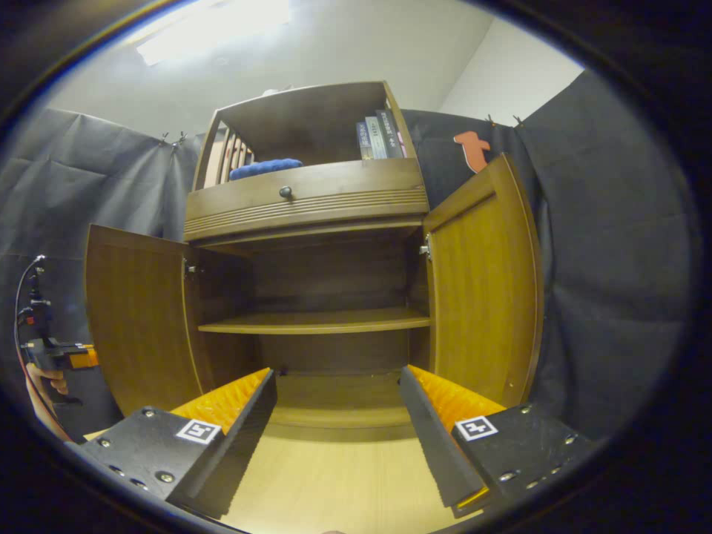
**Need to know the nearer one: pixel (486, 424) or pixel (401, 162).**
Pixel (486, 424).

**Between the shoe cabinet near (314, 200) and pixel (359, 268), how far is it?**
Approximately 17.0 inches.

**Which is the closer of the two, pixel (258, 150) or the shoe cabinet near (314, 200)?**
The shoe cabinet near (314, 200).

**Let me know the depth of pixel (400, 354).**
Approximately 34.8 inches.

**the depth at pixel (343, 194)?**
Approximately 18.1 inches.

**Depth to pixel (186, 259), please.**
Approximately 18.1 inches.

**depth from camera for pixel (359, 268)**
Approximately 33.5 inches.

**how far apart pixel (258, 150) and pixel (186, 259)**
Approximately 28.2 inches.

